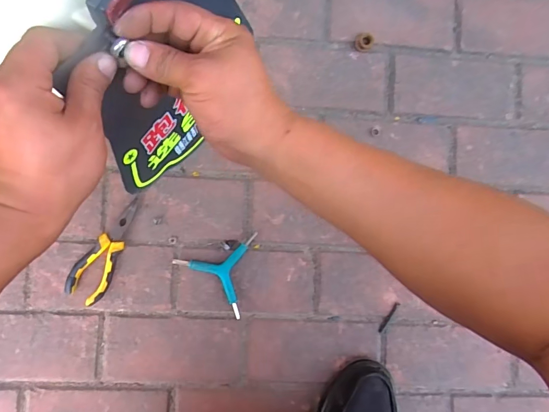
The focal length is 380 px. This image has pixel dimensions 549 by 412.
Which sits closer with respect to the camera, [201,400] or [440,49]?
[201,400]

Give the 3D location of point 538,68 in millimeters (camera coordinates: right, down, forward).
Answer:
(383, -201, 596)

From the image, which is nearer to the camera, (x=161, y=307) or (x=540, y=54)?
(x=161, y=307)

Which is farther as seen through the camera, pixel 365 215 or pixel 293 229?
pixel 293 229

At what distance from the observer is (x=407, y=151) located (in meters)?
0.563

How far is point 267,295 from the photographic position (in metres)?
0.539

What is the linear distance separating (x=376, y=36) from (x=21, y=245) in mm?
528

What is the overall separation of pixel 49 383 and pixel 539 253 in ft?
1.829

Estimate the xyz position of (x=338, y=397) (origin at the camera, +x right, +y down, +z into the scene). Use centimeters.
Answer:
(8.4, 25.6, 52.1)

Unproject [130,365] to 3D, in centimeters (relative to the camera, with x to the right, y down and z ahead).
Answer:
(-19.7, 21.7, 50.3)

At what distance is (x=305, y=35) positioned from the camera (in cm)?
55.3

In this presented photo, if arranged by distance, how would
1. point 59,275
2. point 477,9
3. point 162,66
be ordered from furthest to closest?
point 477,9, point 59,275, point 162,66

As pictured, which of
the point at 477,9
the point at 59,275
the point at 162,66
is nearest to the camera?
the point at 162,66

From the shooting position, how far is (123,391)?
1.641 feet

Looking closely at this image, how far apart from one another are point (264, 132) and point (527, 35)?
1.786ft

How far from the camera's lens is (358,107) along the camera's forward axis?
22.20 inches

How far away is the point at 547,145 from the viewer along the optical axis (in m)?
0.592

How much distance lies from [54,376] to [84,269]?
151mm

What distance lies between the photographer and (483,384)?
1.929 ft

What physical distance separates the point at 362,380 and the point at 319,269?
6.00 inches

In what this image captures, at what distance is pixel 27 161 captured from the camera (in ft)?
0.699

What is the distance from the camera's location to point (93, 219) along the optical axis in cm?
49.8

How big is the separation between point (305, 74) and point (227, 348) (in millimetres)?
400
